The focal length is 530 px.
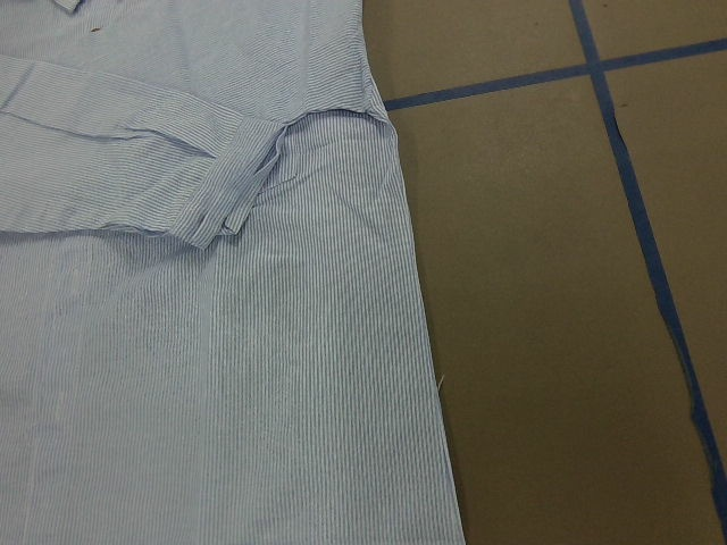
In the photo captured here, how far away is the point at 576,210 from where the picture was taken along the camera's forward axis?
35.7cm

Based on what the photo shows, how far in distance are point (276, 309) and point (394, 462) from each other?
131 mm

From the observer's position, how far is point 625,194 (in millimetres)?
355

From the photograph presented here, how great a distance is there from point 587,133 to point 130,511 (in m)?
0.402

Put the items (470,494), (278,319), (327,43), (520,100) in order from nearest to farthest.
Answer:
(470,494), (278,319), (520,100), (327,43)

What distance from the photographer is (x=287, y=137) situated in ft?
1.371

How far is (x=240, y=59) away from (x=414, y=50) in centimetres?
15.0

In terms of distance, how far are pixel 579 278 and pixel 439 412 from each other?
0.126 meters

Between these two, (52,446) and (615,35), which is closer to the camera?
(52,446)

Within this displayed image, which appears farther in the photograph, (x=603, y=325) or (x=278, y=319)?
(x=278, y=319)

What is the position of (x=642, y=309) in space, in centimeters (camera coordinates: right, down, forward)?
(17.3, 2.4, 32.8)

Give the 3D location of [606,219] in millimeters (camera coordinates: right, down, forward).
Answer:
(161, -34, 352)

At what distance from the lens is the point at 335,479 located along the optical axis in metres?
0.322

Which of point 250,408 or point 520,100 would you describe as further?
point 520,100

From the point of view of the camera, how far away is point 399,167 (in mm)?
387

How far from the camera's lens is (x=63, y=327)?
1.282ft

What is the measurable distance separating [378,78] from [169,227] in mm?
202

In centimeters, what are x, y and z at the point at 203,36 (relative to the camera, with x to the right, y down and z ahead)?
(-14.5, -21.1, 47.2)

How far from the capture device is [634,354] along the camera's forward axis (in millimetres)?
320

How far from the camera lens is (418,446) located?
0.321 m

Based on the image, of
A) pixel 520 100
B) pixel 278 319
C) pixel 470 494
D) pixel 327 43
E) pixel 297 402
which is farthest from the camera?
pixel 327 43

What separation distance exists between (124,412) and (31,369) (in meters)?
0.087

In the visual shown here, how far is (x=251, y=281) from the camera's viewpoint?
375 millimetres
